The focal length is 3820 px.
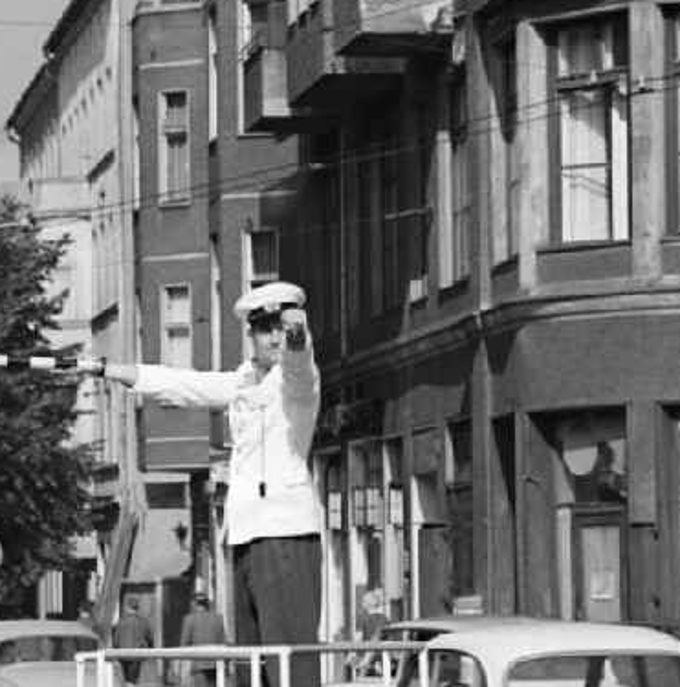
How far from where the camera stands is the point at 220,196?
2595 inches

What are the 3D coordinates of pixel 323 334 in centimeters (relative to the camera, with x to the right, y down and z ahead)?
(-24, -13, 5511)

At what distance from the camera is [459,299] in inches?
1774

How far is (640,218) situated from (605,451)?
2601 millimetres

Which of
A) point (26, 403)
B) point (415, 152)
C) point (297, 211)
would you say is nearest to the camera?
point (415, 152)

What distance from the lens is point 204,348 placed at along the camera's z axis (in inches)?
2778

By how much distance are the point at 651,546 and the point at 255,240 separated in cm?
2625

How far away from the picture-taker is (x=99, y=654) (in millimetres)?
12388

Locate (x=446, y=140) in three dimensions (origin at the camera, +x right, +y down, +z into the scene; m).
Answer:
(1.28, -2.45, 46.01)

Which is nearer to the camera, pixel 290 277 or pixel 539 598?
pixel 539 598

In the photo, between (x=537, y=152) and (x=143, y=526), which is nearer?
(x=537, y=152)

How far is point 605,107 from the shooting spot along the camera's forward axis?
134 ft

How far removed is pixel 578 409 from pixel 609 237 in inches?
73.6

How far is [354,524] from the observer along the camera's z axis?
5250 centimetres

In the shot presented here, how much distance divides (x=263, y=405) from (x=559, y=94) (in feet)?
93.8

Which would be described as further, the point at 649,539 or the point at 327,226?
the point at 327,226

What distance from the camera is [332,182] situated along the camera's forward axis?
54.2m

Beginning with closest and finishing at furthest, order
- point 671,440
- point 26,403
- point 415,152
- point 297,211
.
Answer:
point 671,440
point 415,152
point 297,211
point 26,403

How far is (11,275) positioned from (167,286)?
13.9 feet

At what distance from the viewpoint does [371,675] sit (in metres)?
25.8

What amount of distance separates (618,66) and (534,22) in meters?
1.44

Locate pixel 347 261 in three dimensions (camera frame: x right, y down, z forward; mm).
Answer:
(102, -1146, 53070)

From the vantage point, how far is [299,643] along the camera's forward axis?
12.6 meters
